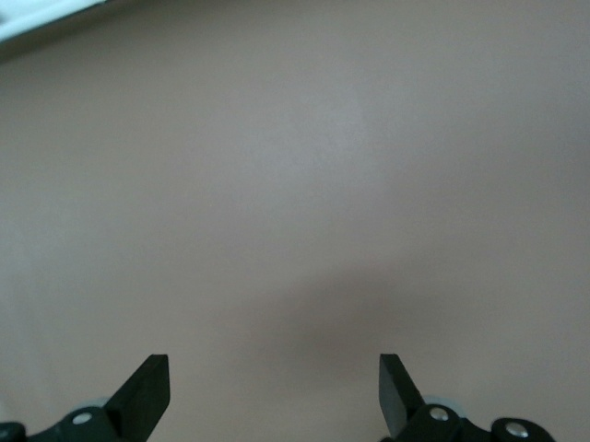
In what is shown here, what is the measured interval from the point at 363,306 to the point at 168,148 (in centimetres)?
40.3

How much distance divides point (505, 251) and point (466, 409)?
0.26 metres

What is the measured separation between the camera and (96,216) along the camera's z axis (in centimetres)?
59.5

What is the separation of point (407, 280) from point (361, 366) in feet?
0.52

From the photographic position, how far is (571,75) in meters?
0.51

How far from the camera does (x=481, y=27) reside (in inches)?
20.42

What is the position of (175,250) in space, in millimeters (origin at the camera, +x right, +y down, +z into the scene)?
(-201, 43, 588)

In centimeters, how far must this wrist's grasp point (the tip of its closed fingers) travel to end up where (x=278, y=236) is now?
40.9

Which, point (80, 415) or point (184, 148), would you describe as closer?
point (80, 415)

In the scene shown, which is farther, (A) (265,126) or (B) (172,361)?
(B) (172,361)

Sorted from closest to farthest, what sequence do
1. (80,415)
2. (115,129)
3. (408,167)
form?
(80,415) < (408,167) < (115,129)

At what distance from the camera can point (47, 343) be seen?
0.62m

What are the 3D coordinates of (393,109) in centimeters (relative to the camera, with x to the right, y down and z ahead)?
(14.4, -17.6, 53.9)

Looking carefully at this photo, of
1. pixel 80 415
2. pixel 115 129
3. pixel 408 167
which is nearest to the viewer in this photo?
pixel 80 415

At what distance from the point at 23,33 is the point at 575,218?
0.92m

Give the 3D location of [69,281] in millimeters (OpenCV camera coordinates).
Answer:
(-392, 97, 609)

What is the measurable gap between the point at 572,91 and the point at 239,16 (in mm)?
507

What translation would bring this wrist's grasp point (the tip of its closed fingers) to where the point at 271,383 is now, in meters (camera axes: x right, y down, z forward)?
(-0.033, 0.201, 0.427)

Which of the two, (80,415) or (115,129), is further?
(115,129)

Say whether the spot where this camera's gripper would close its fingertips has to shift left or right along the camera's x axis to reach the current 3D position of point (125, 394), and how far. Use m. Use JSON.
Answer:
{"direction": "left", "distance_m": 0.048}

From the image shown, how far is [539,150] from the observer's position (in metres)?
0.53

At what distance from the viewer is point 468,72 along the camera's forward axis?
1.724ft

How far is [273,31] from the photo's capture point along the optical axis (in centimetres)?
54.5

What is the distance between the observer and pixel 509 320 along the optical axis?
0.55 metres

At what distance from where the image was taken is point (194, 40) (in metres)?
0.56

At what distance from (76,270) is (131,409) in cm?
58.6

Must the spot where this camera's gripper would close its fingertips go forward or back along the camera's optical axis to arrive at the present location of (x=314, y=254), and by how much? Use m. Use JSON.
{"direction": "forward", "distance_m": 0.404}
